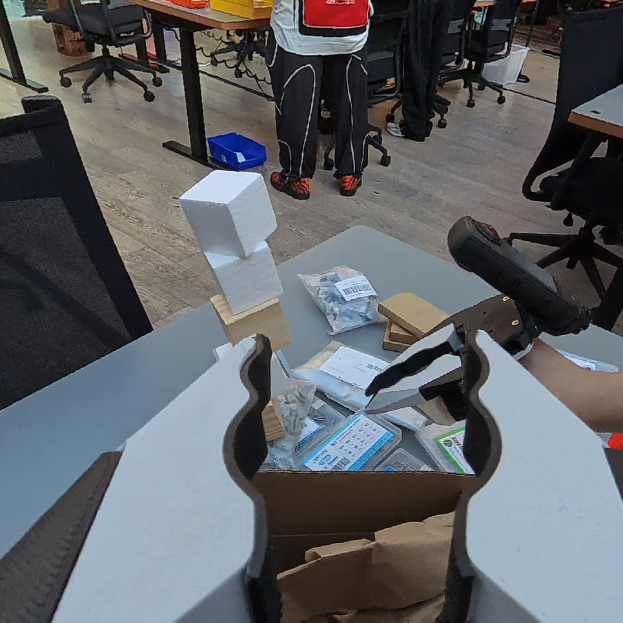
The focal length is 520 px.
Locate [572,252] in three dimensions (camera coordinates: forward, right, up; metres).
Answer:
(2.273, 1.179, 0.251)

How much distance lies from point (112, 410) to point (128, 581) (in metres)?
0.603

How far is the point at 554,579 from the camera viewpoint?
0.062 m

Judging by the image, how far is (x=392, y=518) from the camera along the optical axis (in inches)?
14.87

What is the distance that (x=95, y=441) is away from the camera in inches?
23.23

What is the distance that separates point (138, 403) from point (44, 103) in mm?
386

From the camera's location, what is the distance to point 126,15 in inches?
153.35

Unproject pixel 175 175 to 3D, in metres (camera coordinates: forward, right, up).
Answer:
(3.098, -0.718, 0.711)

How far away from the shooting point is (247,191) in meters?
0.430

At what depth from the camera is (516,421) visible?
0.093 meters

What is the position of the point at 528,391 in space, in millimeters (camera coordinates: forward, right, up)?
(102, 45, -17)

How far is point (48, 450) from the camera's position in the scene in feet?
1.899

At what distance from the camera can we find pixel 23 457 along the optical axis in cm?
57.1

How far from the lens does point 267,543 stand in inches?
2.94
